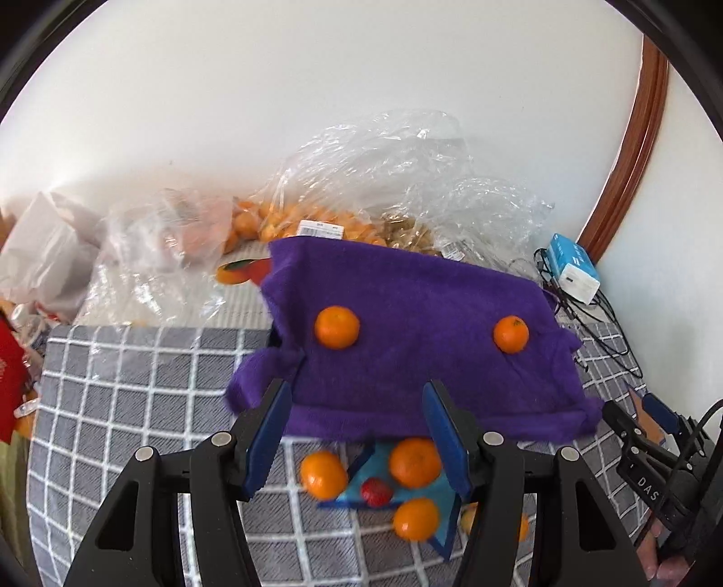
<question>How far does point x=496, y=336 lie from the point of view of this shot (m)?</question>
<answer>0.279 m, roughly.</answer>
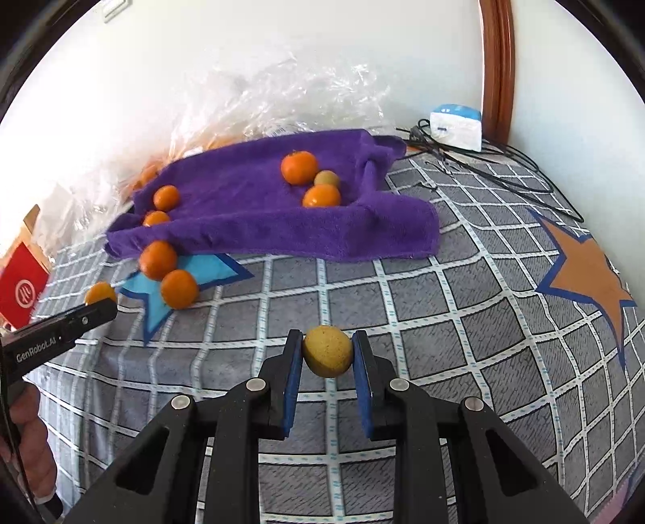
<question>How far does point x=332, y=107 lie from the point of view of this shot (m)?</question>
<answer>0.362 m, roughly.</answer>
